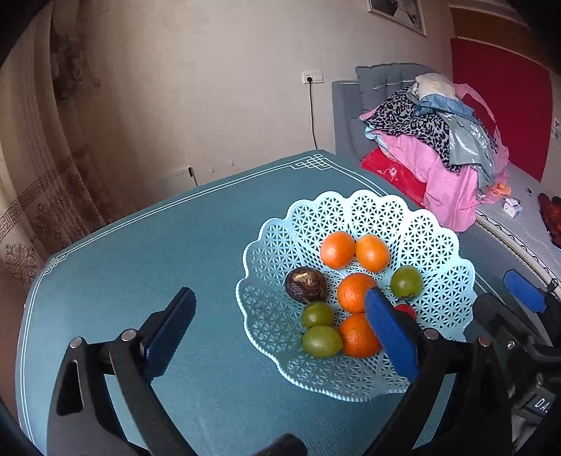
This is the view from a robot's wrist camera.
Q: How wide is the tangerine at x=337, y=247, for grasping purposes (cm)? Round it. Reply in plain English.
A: Edge to edge, the tangerine at x=337, y=247 spans 4 cm.
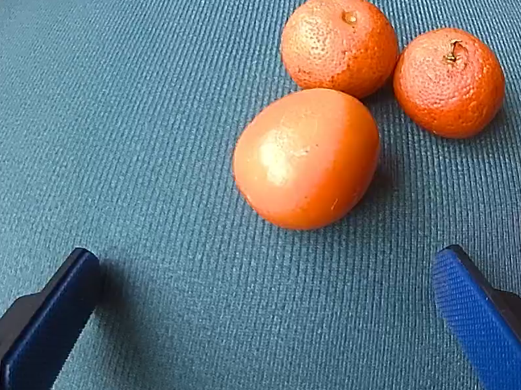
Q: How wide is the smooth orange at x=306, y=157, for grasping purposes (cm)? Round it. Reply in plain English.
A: Edge to edge, the smooth orange at x=306, y=157 spans 4 cm.
